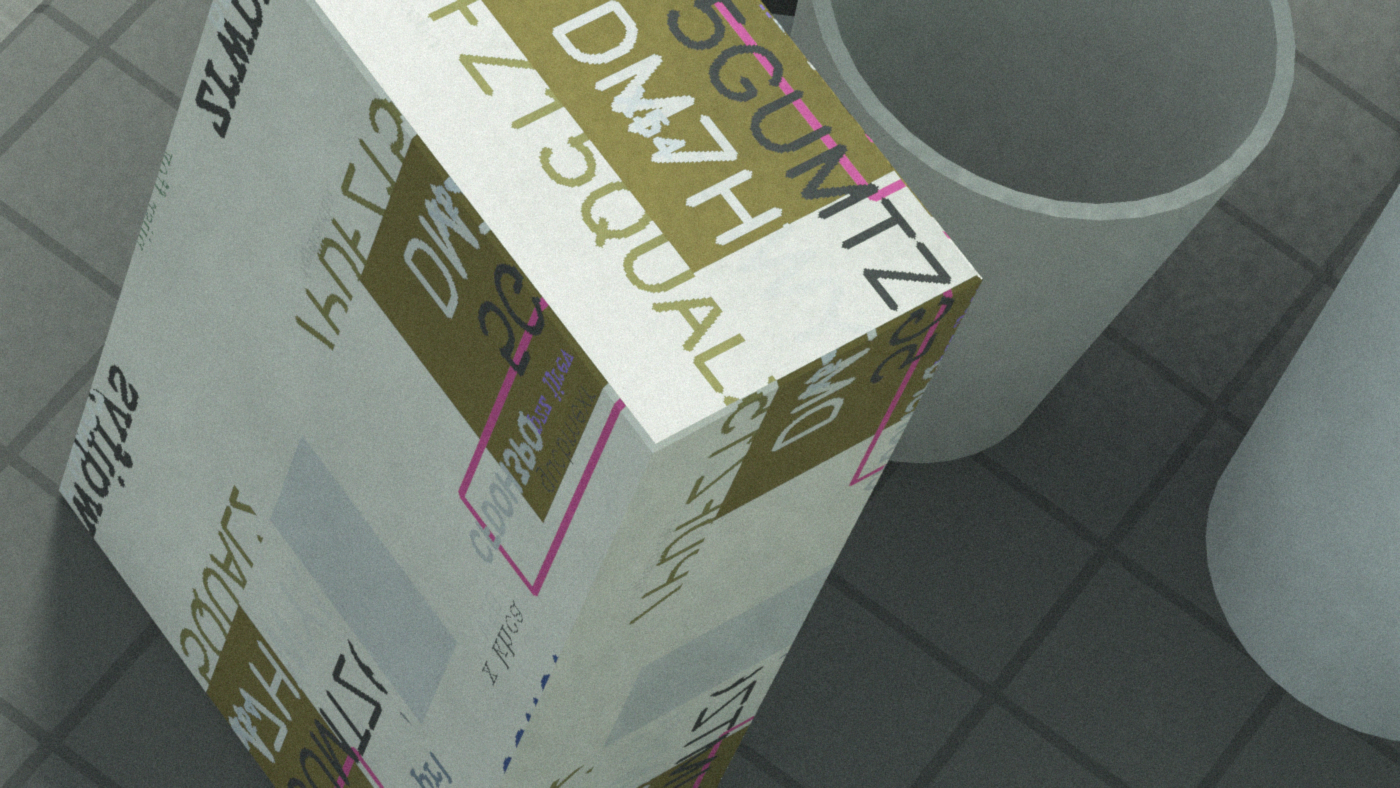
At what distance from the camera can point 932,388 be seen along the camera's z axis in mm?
1029

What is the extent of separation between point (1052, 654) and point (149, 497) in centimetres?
15.7

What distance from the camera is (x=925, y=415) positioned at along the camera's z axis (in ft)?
3.406

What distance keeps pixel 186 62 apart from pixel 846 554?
13.9cm

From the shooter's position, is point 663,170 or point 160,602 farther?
point 160,602

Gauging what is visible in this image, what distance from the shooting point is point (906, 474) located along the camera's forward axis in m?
1.054

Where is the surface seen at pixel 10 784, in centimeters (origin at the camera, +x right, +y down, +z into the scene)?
(-10.7, 6.1, 98.3)

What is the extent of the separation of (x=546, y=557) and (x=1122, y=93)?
19.4cm

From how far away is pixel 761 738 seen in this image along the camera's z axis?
102.0cm

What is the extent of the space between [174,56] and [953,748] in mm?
176

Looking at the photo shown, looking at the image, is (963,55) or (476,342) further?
(963,55)

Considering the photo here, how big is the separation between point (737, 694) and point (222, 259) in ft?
0.353

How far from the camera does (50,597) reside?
1002 mm

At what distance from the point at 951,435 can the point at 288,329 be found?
161 mm

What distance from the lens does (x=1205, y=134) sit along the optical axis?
1.020m

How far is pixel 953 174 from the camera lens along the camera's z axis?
971 millimetres

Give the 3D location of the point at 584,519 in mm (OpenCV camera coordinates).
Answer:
(-16, 17, 874)

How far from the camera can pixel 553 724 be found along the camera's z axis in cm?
92.2

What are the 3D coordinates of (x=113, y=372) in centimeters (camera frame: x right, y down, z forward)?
(-9.0, -0.3, 97.7)

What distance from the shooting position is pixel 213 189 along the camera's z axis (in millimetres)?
923

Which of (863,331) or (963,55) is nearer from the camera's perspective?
(863,331)
